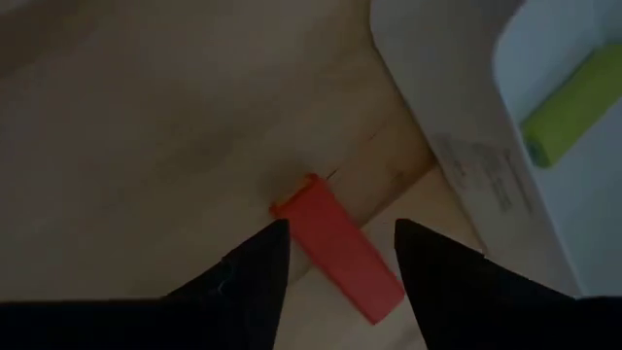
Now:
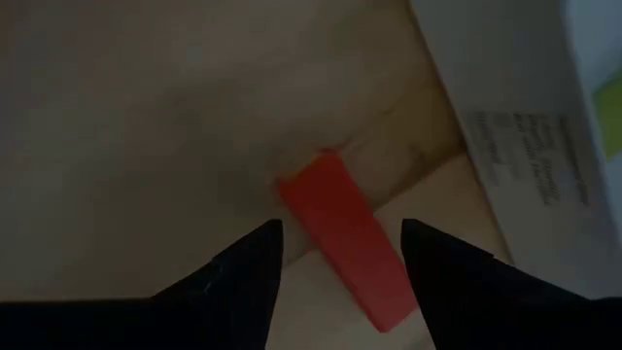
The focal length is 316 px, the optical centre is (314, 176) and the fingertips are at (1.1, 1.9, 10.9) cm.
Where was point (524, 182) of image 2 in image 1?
[485, 192]
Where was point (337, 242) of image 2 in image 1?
[332, 259]
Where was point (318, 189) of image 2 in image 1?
[311, 214]
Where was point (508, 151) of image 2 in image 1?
[470, 167]
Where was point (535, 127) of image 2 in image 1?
[488, 154]
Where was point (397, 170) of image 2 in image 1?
[379, 189]
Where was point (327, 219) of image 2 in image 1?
[321, 240]
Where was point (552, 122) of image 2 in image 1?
[499, 153]
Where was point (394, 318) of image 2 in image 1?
[383, 312]
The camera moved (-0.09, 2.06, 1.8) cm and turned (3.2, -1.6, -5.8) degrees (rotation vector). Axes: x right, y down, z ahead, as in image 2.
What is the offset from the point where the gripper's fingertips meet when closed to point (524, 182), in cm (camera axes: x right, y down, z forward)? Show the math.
Same point in image 1: (485, 192)
Lens distortion: small
With the camera's turn undone = (485, 192) rotated by (-3.2, 1.6, 5.8) degrees = (494, 228)
Disparity in y = 228 - 182 = 46 px
Pixels from centre = 228 - 176 = 52 px
Depth = (focal length × move down - pixels from centre × move ahead) / disparity = (316 × 2.06 - 52 × 1.8) / 46 = (650.96 - 93.6) / 46 = 557.36 / 46 = 12.1 cm
Right of the camera = (x - centre x) × depth / focal length = (524 - 314) × 12.1 / 316 = 8.0 cm
Down from the camera = (y - centre y) × depth / focal length = (182 - 176) × 12.1 / 316 = 0.2 cm
Offset = (right, down, depth) - fingertips = (8.0, 0.2, 12.1) - (1.1, 1.9, 10.9) = (6.9, -1.7, 1.2) cm
Between the fingers? no
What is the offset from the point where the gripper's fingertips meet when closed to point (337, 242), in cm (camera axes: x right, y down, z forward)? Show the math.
Same point in image 1: (332, 259)
Lens distortion: small
With the camera's turn undone = (332, 259) rotated by (-3.2, 1.6, 5.8) degrees = (332, 280)
Disparity in y = 280 - 242 = 38 px
Pixels from centre = 280 - 176 = 104 px
Depth = (focal length × move down - pixels from centre × move ahead) / disparity = (316 × 2.06 - 104 × 1.8) / 38 = (650.96 - 187.2) / 38 = 463.76 / 38 = 12.2 cm
Right of the camera = (x - centre x) × depth / focal length = (337 - 314) × 12.2 / 316 = 0.9 cm
Down from the camera = (y - centre y) × depth / focal length = (242 - 176) × 12.2 / 316 = 2.5 cm
Offset = (right, down, depth) - fingertips = (0.9, 2.5, 12.2) - (1.1, 1.9, 10.9) = (-0.2, 0.6, 1.3) cm
Between the fingers? maybe
